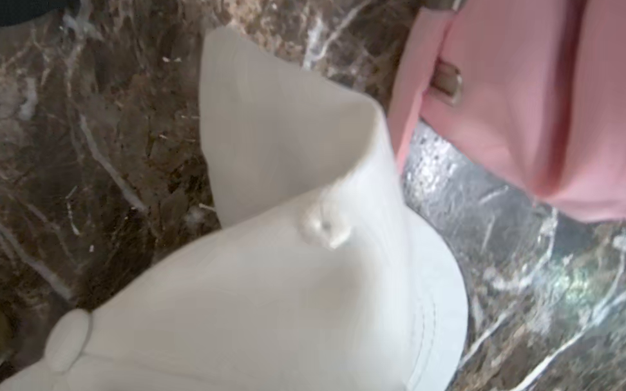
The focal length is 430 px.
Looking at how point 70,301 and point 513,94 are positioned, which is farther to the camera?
point 70,301

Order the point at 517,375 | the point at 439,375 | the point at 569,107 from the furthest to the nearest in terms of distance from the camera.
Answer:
1. the point at 517,375
2. the point at 439,375
3. the point at 569,107

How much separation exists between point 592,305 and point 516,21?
163 mm

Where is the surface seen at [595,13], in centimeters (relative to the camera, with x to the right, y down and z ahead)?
(7.1, -4.4, 12.0)

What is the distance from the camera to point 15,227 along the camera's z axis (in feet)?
0.516

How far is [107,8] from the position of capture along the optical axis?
0.132 m

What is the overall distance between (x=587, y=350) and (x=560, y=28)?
18.4cm

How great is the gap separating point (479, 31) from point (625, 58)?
0.034m

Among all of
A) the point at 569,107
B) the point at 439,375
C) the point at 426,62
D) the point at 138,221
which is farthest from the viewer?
the point at 439,375

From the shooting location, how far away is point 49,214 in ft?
0.518

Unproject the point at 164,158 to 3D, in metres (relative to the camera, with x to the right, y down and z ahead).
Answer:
(-0.057, -0.013, 0.158)

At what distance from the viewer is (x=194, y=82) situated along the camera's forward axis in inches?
5.82

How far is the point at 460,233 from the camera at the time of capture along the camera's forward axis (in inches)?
7.81

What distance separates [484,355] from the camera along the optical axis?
235mm

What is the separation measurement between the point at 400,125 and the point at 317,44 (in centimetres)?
4.0

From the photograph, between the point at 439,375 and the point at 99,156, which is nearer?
the point at 99,156

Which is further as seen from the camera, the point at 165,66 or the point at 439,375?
the point at 439,375

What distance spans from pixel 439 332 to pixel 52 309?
0.174 meters

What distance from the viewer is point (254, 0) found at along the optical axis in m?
0.141

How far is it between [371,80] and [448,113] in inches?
1.17

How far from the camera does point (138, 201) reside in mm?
163

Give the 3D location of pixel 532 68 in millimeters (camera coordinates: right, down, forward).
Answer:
(57, -32, 122)

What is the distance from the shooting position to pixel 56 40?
0.435 feet
